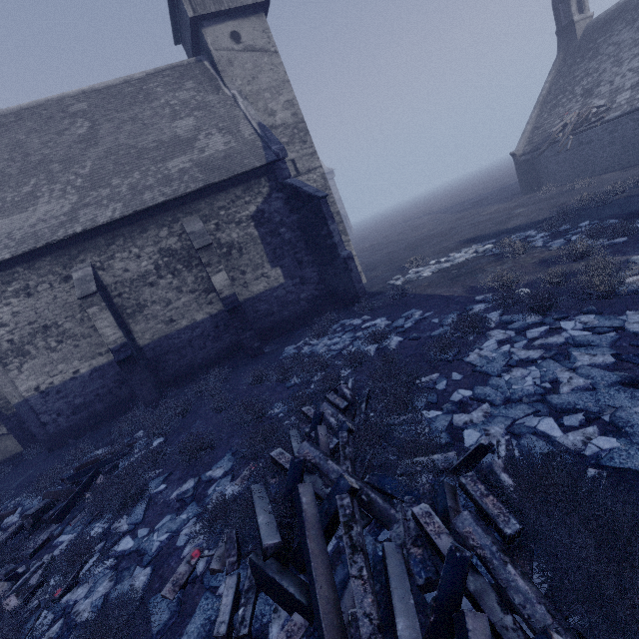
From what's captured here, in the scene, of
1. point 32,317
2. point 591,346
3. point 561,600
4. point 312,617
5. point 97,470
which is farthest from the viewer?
point 32,317

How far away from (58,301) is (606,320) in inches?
632

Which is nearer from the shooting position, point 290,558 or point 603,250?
point 290,558

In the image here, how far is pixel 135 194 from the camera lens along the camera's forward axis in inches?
480

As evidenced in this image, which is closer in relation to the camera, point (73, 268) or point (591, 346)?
point (591, 346)

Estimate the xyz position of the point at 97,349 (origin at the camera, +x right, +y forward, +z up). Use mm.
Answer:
(-8621, 12398, -1182)

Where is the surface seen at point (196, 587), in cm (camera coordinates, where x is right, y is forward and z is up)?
(-162, 420, -352)

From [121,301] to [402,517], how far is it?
41.6 ft

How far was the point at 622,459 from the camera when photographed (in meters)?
3.43

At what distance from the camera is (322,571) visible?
3285 mm

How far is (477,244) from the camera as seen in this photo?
50.2 feet

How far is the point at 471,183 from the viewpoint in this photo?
75.2 metres

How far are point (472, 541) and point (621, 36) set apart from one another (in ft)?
98.7

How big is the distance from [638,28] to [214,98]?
24346 millimetres

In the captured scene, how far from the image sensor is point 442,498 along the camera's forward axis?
3.64 m

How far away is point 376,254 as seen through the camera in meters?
27.4

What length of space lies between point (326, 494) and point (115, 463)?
23.3ft

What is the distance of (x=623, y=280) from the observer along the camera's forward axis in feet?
21.3

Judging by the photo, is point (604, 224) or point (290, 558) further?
point (604, 224)

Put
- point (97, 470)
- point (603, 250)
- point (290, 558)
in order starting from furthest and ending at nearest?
1. point (603, 250)
2. point (97, 470)
3. point (290, 558)

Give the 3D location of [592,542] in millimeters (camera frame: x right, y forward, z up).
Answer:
(2239, 2619, -1829)

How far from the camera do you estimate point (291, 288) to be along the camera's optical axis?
14367mm

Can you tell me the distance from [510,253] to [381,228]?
4665cm
